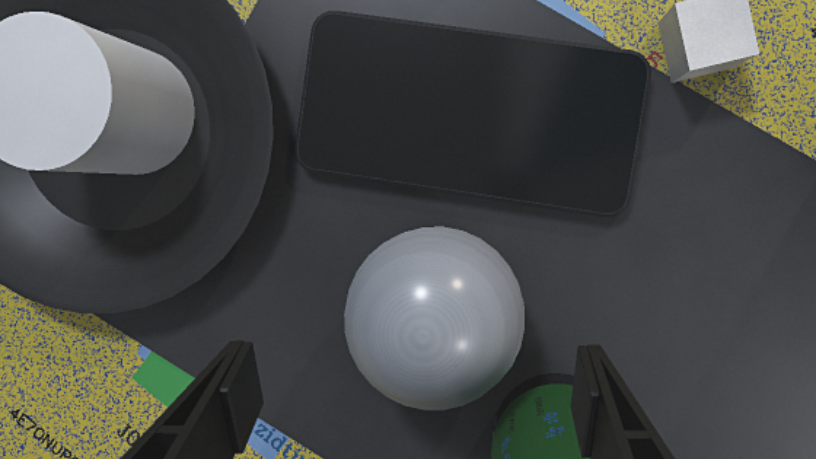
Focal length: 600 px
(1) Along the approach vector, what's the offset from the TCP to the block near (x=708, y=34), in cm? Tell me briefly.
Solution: The block near (x=708, y=34): 13.4 centimeters.
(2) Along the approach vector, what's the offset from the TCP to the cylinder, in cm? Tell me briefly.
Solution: The cylinder: 10.7 centimeters.
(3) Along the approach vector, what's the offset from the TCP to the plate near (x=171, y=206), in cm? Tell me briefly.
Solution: The plate: 14.2 centimeters.
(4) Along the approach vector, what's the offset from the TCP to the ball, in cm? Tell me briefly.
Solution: The ball: 6.0 centimeters.
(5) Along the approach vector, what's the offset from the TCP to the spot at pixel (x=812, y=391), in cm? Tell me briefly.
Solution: The spot at pixel (x=812, y=391): 9.5 centimeters.
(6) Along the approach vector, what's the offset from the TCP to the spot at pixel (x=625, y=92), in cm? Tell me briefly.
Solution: The spot at pixel (x=625, y=92): 14.5 centimeters.
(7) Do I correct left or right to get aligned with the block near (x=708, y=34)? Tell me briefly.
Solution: It's right for the block near (x=708, y=34).
